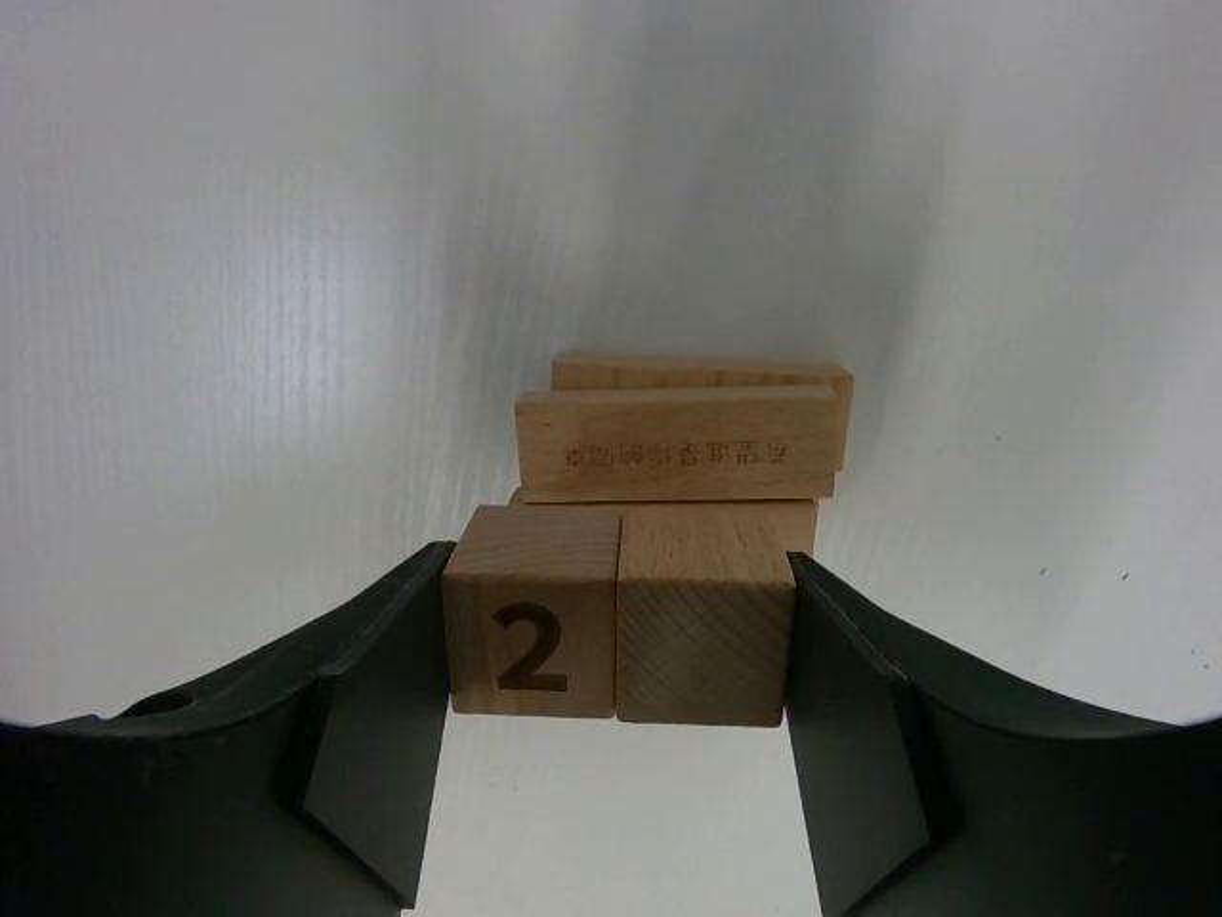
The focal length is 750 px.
**Question:** Relative to the tiny cube at (527, 581), where is the top block at (634, 444) along the camera's left/right, up/down and forward/back axes? In m, please.
**Answer:** right by 0.019 metres, up by 0.025 metres and forward by 0.051 metres

**Question:** In the robot's view, is the tiny cube at (527, 581) narrower than 0.01 metres?
**Answer:** no

**Question:** Is the 0.016 metres opening of the gripper wide enough for the top block at (634, 444)?
**Answer:** no

